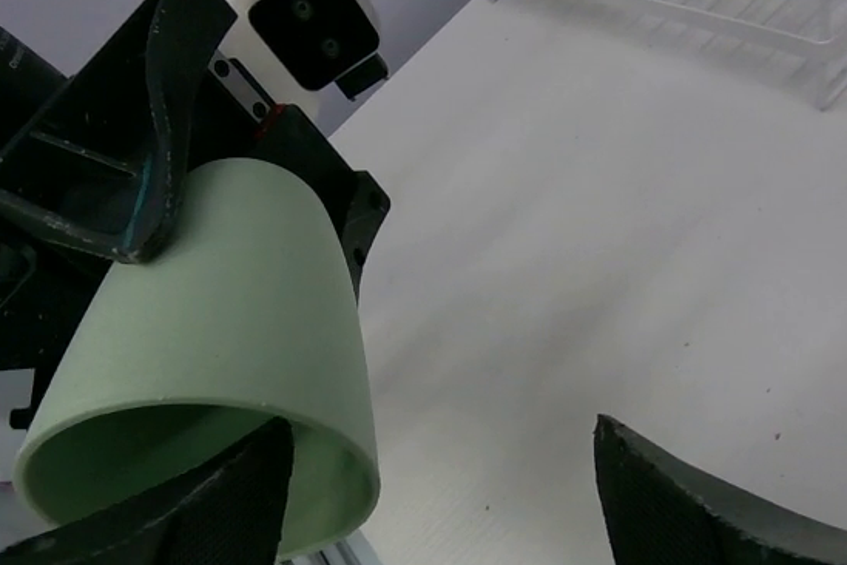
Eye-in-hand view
Q1. Were the mint cup exchanged with an item placed at the very middle of the picture, in which direction, left or right, would the item be carried?
A1. left

Q2. Which sideways direction, left or right, would bring the gripper nearer to the mint cup as the camera sees it?
A2. left

